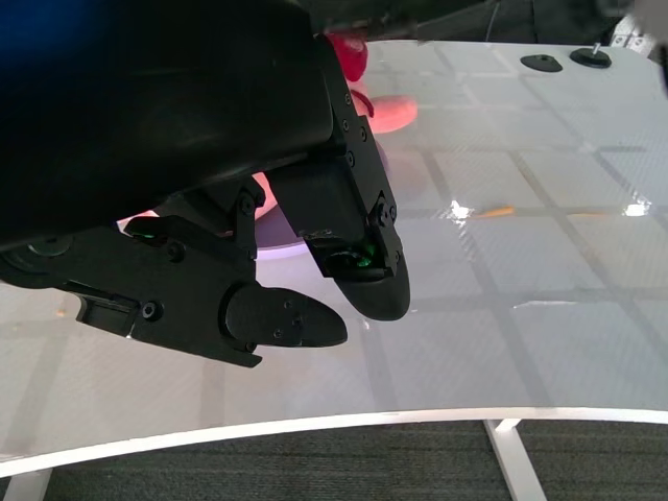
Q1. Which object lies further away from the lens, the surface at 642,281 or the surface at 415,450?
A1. surface at 415,450

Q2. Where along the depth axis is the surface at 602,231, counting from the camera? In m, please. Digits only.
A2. 0.335

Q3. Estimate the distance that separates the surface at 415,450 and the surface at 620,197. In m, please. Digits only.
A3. 0.736

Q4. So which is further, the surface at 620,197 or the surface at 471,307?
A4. surface at 620,197

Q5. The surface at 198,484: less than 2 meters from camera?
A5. yes

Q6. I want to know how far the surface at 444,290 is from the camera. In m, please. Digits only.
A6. 0.277

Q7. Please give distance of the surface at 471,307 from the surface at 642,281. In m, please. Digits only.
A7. 0.139

